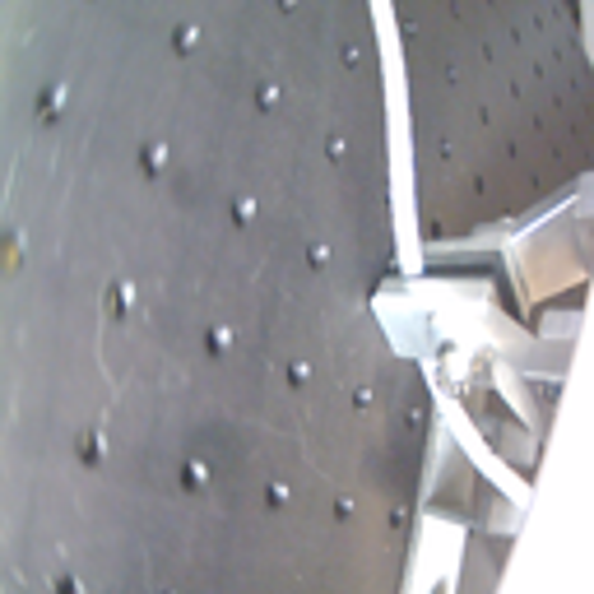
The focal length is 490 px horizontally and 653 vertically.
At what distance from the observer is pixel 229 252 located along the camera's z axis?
11.7 centimetres

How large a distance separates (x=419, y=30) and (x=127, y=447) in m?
0.14

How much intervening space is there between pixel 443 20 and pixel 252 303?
0.12 metres

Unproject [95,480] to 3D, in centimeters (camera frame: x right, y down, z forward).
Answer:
(-4.2, 2.8, 9.6)

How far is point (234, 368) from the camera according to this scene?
11.7 centimetres

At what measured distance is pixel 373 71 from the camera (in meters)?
0.15

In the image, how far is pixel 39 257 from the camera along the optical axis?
0.09 meters

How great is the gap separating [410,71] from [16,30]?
123 mm

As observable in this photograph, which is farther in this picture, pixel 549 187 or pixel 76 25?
pixel 549 187

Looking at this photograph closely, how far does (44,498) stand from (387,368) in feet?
0.33

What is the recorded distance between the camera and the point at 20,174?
0.289 feet

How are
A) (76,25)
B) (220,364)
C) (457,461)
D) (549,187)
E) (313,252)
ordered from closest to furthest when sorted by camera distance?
(76,25)
(220,364)
(313,252)
(457,461)
(549,187)

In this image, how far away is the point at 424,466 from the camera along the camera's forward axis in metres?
0.16

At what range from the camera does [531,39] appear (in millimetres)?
223

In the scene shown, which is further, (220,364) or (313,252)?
(313,252)

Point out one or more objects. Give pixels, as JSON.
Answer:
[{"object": "cable", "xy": [401, 141]}]

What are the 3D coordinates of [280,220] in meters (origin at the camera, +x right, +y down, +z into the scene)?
(-0.003, -0.015, 0.126)

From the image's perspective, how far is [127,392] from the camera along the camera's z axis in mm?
101
